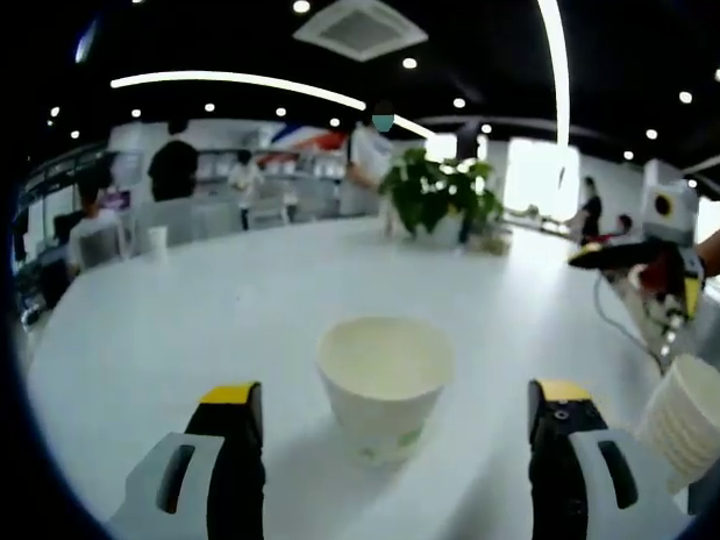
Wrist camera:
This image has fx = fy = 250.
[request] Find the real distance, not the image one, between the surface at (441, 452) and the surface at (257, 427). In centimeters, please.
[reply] That's roughly 12.5 centimeters.
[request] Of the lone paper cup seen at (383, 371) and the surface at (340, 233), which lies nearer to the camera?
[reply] The lone paper cup seen at (383, 371) is nearer.
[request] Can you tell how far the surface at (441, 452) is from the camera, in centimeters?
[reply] The surface at (441, 452) sits about 13.1 centimeters away.
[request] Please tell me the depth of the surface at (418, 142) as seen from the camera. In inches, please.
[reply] 222.0 inches or so.
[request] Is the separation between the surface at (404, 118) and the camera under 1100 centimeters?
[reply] Yes.
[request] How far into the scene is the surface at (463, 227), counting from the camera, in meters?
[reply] About 0.724 meters.
